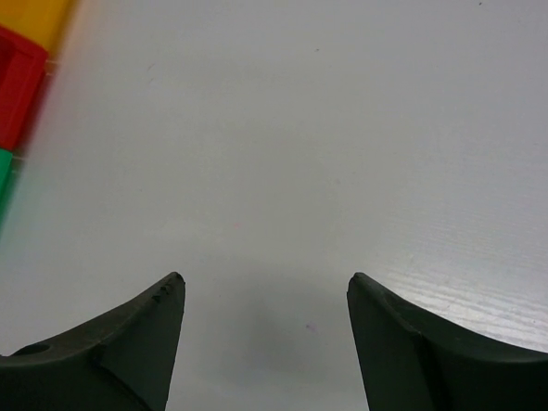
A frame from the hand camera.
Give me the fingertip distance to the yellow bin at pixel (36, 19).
Around 42.4 cm to the yellow bin at pixel (36, 19).

